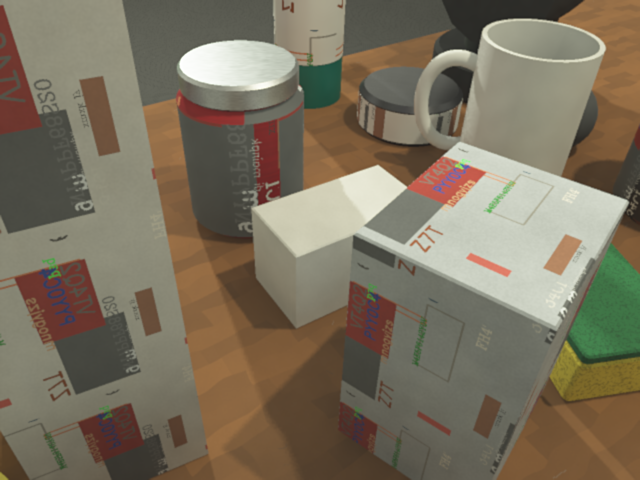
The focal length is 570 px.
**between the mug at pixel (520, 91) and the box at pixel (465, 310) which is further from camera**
mug

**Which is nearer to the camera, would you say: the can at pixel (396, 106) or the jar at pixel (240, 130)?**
jar

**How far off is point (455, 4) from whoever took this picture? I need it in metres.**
0.489

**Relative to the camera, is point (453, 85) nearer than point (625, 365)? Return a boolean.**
False

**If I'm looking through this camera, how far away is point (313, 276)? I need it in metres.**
0.287

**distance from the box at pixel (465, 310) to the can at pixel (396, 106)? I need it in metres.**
0.293

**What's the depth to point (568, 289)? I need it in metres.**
0.166

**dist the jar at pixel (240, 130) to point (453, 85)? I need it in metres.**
0.231

